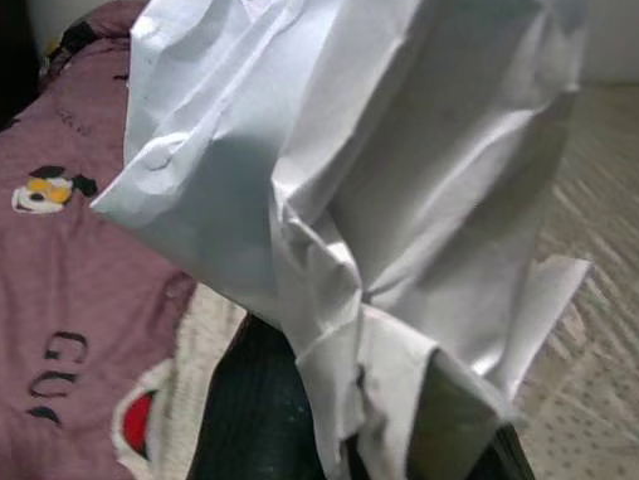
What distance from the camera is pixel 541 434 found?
49.7cm

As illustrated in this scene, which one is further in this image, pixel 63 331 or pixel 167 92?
pixel 63 331

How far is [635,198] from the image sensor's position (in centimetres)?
90.2

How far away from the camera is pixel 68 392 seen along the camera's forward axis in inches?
17.60

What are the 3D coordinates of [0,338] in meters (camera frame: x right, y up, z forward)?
(-0.313, -0.096, 0.489)

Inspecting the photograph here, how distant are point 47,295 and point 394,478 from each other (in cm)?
56.5

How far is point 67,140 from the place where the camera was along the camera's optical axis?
33.83 inches

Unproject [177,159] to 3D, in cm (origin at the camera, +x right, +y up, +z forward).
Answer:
(-2.0, 1.2, 7.3)

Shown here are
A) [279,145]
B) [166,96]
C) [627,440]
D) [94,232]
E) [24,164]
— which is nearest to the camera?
[279,145]

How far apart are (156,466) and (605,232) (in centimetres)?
71.2

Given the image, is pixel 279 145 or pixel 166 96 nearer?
pixel 279 145

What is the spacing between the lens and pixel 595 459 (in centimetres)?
48.0

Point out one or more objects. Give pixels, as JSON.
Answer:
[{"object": "crumpled white paper", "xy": [355, 177]}]

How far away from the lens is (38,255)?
0.606 m

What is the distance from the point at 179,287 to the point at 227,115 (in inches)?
21.44

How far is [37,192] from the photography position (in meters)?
0.734

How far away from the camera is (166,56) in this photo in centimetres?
9.4

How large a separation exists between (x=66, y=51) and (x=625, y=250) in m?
1.230
